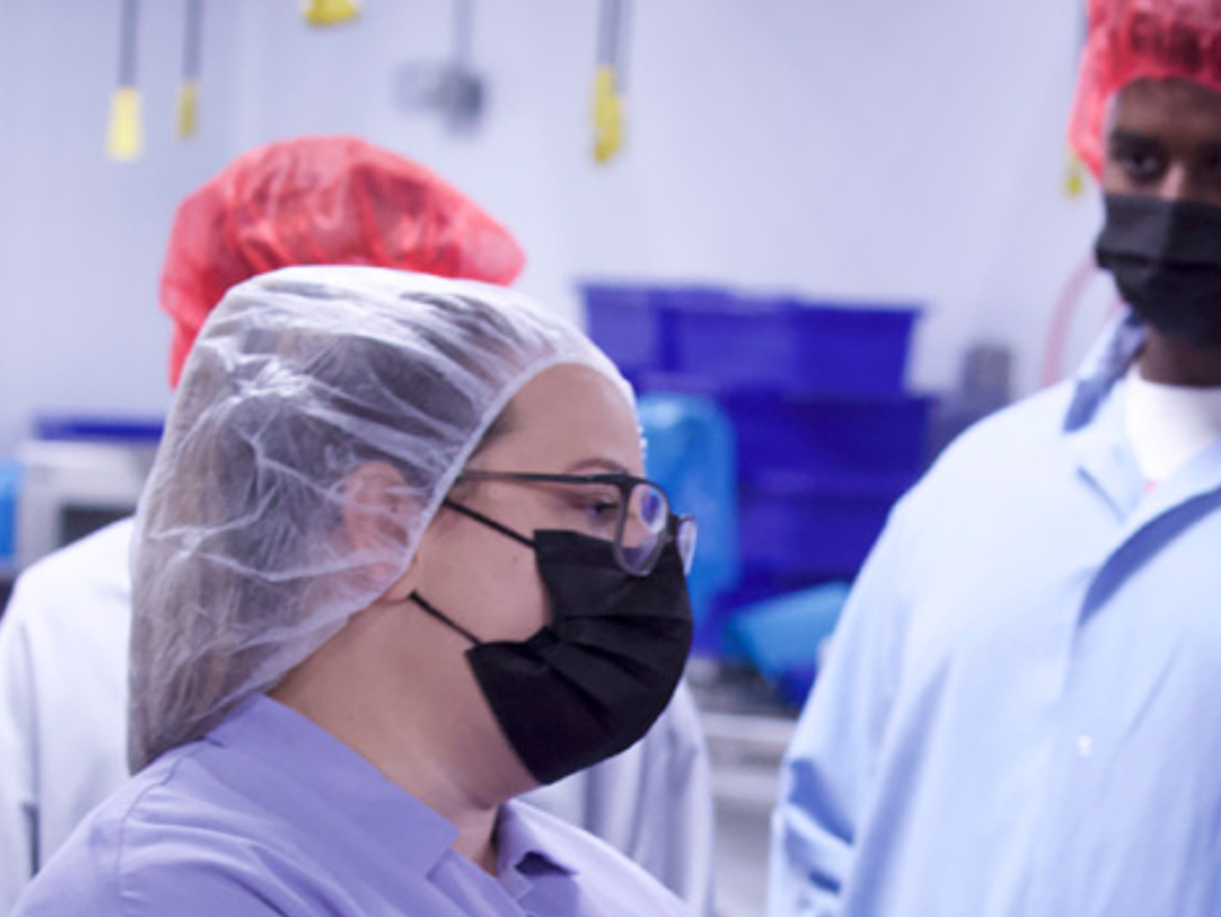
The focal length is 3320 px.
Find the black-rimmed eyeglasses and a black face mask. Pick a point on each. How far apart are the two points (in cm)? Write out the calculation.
Black-rimmed eyeglasses: at (614, 509), depth ≈ 154.7 cm
Black face mask: at (582, 656), depth ≈ 152.4 cm
Difference in the image plane ≈ 6.9 cm
Depth difference = 154.7 - 152.4 = 2.3 cm
Straight-line distance = √(difference in the image plane² + depth difference²) = √(6.9² + 2.3²) = 7.3 cm
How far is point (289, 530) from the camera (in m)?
1.47
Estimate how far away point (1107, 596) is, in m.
2.12
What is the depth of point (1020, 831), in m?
2.10
